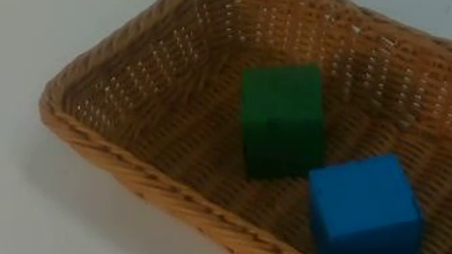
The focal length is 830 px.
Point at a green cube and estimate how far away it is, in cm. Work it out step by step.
Position in the image: (282, 120)
Edges: (279, 67), (285, 177)
Size in the image = sqrt((285 - 279)**2 + (177 - 67)**2) = 110 px
Physical size ~ 6.8 cm
Depth = focal length * physical size / size in the image = 830 * 6.8 / 110 = 51.3 cm
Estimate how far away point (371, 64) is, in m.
0.540
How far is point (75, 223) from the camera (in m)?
0.519
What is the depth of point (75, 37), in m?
0.641
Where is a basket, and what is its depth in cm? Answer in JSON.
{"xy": [182, 197], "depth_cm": 44.5}
